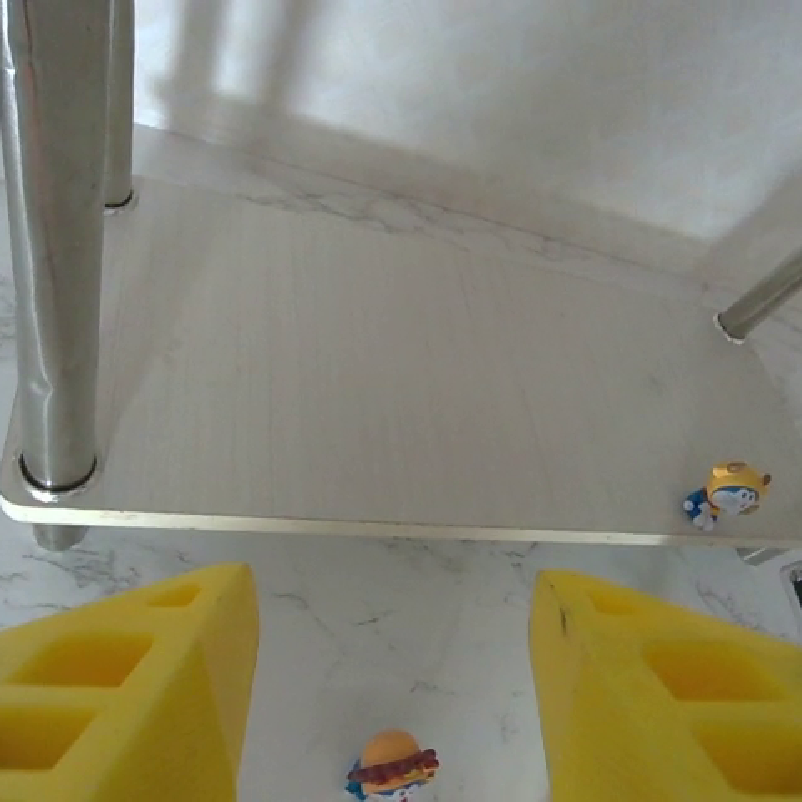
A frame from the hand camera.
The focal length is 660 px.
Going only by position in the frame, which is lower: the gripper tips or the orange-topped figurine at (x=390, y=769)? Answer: The orange-topped figurine at (x=390, y=769) is lower in the frame.
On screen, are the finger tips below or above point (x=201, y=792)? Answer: The finger tips appear above point (x=201, y=792) in the photo.
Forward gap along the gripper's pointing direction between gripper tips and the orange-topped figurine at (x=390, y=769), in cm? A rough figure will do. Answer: That'd be 9cm.
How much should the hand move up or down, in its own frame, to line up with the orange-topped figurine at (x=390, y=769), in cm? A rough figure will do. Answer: Move 19cm down.
